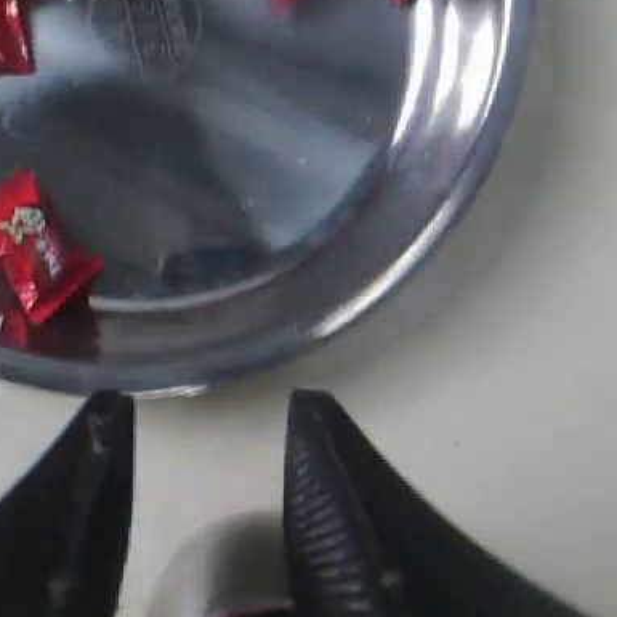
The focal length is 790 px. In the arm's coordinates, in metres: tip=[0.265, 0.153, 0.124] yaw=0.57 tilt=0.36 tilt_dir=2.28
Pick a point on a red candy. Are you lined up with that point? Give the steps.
Red candy: at (12, 226)
Spot straight below the gripper: (227, 354)
Gap right in the image ≈ -0.068 m
Gap up in the image ≈ 0.035 m
Image right, in the arm's axes = (cos(yaw), sin(yaw)) = (cos(0.57), sin(0.57)) = (0.842, 0.540)
Image up, in the arm's axes = (-sin(yaw), cos(yaw)) = (-0.540, 0.842)
Move = gap right × image right + gap up × image up = -0.068 × (0.842, 0.540) + 0.035 × (-0.540, 0.842) = (-0.076, -0.007) m
Goal = tip + move = (0.265, 0.153) + (-0.076, -0.007) = (0.189, 0.146) m
Length of the move = √((-0.076)² + (-0.007)²) = 0.076 m
Lined up (within 0.02 m)? 0.076 ≥ 0.02, so no
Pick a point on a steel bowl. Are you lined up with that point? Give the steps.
Steel bowl: at (263, 157)
Spot straight below the gripper: (227, 354)
Gap right in the image ≈ 0.010 m
Gap up in the image ≈ 0.060 m
Image right, in the arm's axes = (cos(yaw), sin(yaw)) = (cos(0.57), sin(0.57)) = (0.842, 0.540)
Image up, in the arm's axes = (-sin(yaw), cos(yaw)) = (-0.540, 0.842)
Move = gap right × image right + gap up × image up = 0.010 × (0.842, 0.540) + 0.060 × (-0.540, 0.842) = (-0.024, 0.056) m
Goal = tip + move = (0.265, 0.153) + (-0.024, 0.056) = (0.241, 0.209) m
Length of the move = √((-0.024)² + 0.056²) = 0.061 m
Lined up (within 0.02 m)? 0.061 ≥ 0.02, so no
